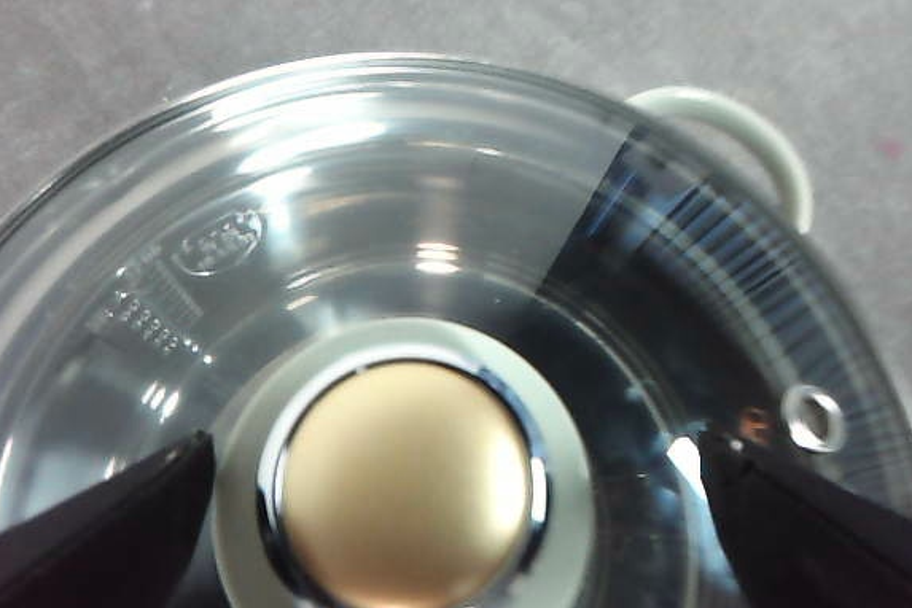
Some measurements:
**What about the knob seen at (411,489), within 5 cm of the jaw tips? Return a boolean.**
true

